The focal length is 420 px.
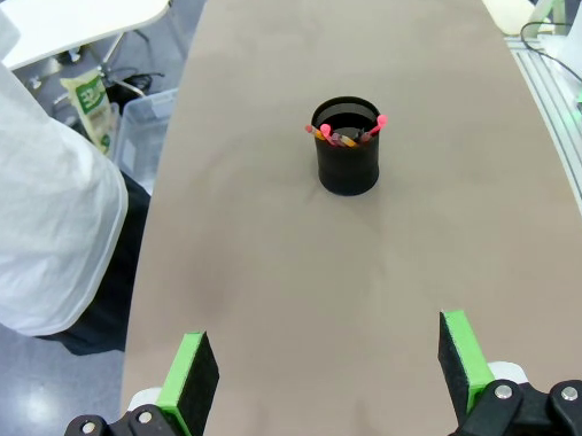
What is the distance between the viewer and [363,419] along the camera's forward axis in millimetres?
398

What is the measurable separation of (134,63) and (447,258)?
2471 mm

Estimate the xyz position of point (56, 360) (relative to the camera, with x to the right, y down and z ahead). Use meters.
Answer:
(-0.972, 0.581, 1.457)

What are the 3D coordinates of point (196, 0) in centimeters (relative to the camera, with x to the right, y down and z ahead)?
(-69.6, -155.1, 265.4)

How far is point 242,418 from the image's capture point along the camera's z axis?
0.417m

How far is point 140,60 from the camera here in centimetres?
239.6

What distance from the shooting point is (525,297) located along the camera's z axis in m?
0.431

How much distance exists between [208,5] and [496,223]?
0.749 m

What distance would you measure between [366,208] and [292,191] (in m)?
0.103

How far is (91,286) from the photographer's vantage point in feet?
2.109

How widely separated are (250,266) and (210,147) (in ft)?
0.693

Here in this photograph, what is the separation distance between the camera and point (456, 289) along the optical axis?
0.452 meters

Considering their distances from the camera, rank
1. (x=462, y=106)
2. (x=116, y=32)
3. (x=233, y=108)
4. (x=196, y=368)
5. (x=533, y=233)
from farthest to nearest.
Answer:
(x=116, y=32) → (x=233, y=108) → (x=462, y=106) → (x=533, y=233) → (x=196, y=368)

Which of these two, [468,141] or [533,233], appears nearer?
[533,233]

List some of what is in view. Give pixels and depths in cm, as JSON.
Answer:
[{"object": "pen holder", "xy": [348, 146], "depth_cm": 44.7}]

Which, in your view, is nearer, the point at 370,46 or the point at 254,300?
the point at 254,300

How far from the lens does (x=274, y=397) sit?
16.71 inches

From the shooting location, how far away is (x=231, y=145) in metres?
0.611
